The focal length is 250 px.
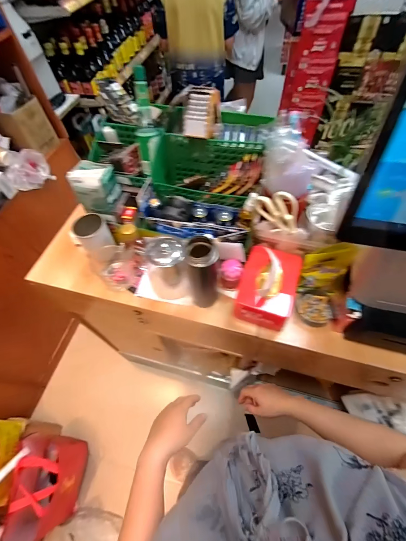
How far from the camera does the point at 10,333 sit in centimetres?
114.5

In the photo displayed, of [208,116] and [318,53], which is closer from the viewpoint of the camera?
[208,116]

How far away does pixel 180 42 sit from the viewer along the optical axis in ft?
4.426

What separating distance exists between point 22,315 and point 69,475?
0.699 metres

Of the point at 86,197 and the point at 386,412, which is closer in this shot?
the point at 86,197

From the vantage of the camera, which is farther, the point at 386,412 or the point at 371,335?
the point at 386,412

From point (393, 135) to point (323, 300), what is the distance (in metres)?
0.357

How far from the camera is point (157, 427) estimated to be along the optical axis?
43.7 cm

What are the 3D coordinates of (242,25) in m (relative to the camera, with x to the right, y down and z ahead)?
(0.237, -1.465, 1.515)

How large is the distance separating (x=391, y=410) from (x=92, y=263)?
985 mm

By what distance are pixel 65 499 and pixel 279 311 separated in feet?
3.690

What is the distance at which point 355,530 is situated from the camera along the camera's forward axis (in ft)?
0.587

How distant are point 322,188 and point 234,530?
55.4 centimetres

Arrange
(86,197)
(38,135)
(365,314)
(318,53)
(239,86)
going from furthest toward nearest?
(239,86)
(318,53)
(38,135)
(86,197)
(365,314)

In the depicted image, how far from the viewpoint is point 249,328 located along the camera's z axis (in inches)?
21.91

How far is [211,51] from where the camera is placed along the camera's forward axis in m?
1.391

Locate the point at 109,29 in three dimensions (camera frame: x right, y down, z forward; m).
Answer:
(-0.466, -1.204, 1.266)

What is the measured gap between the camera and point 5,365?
113.8 centimetres

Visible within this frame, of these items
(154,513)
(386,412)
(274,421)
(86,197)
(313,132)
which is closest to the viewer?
(154,513)

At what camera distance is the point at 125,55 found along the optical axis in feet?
4.525

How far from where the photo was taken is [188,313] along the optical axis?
58.5cm

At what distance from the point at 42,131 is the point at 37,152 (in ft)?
0.348

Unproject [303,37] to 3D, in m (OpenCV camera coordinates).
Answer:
(0.526, -1.225, 1.333)
